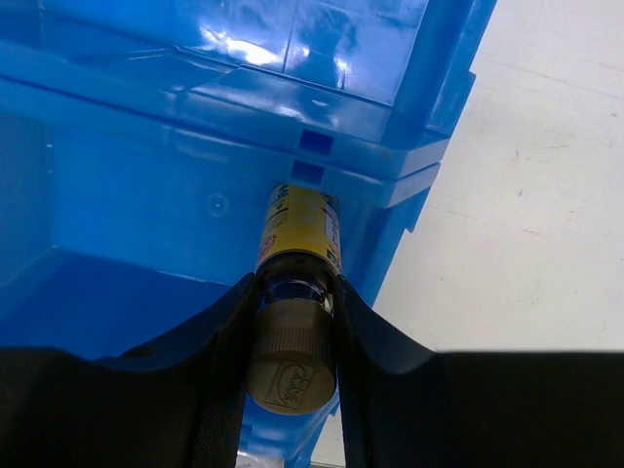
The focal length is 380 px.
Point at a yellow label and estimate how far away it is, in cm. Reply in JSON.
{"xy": [302, 218], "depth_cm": 17.0}
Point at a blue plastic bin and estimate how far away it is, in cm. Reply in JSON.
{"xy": [157, 117], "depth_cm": 12.6}
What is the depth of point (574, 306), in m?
0.297
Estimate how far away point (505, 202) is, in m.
0.258
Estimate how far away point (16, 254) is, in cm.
23.2
